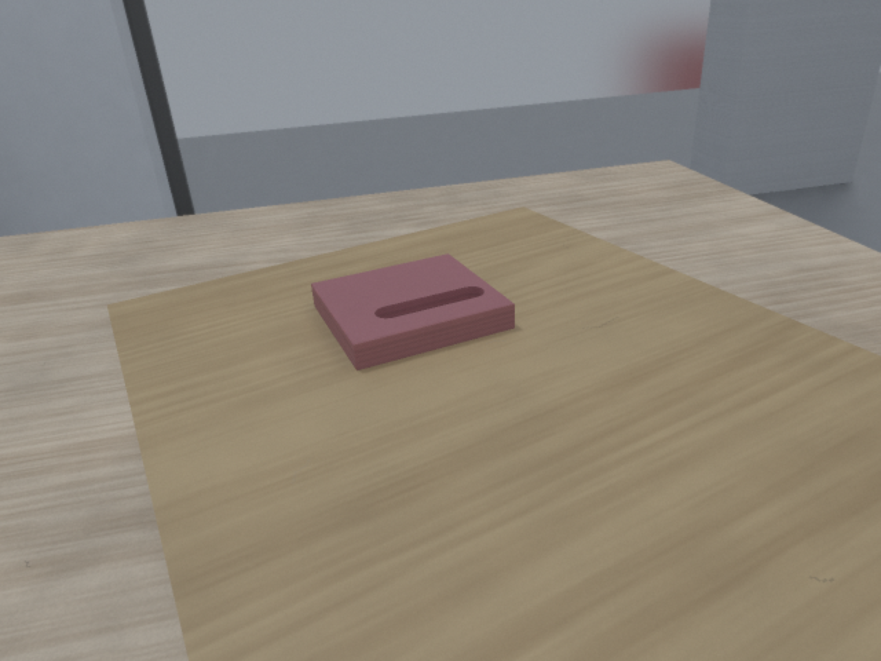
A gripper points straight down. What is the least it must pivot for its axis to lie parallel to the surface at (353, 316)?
About 90°.

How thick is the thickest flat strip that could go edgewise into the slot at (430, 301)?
About 12 mm.

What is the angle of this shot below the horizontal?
About 28°.

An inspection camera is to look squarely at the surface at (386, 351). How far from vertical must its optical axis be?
About 90°.

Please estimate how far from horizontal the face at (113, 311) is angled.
About 3°.

